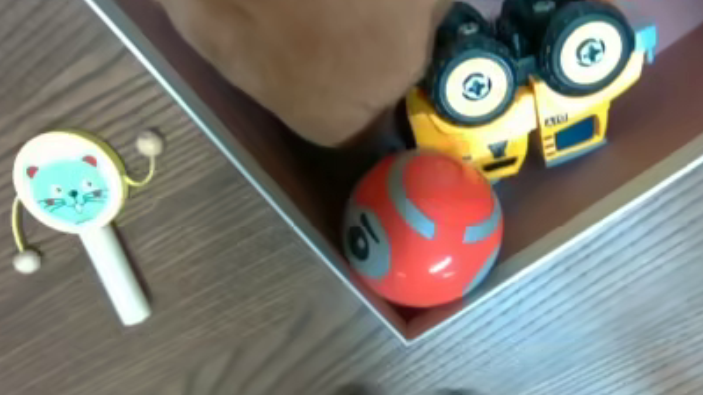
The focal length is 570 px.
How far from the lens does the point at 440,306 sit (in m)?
0.22

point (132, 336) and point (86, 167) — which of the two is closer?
point (86, 167)

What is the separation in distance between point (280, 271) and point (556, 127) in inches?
6.53

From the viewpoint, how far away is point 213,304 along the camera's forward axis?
0.32m

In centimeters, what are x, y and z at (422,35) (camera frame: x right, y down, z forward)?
(2.4, -5.4, 19.0)

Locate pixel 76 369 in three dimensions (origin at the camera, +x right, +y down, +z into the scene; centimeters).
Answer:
(-15.7, 9.9, 34.3)

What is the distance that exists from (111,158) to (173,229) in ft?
0.15

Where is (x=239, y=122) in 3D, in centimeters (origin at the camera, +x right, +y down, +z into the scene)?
(-3.9, -2.7, 20.8)

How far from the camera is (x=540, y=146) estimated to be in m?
0.24

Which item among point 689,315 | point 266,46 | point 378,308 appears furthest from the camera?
point 689,315

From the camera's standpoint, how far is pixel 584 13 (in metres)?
0.20

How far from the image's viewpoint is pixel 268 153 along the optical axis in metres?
0.21

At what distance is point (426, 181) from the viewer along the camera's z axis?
0.665 feet

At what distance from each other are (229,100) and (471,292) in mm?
114

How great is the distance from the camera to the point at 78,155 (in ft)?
0.93

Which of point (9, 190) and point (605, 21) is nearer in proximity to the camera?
point (605, 21)

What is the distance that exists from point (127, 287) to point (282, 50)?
176 mm

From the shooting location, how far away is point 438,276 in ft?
0.66

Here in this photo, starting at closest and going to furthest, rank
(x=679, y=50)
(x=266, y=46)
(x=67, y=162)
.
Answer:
(x=266, y=46), (x=679, y=50), (x=67, y=162)

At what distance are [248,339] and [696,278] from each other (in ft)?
0.85

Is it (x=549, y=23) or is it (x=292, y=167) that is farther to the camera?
(x=292, y=167)

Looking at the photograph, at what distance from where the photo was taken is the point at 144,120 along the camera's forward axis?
0.28 metres

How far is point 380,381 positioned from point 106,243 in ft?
0.56
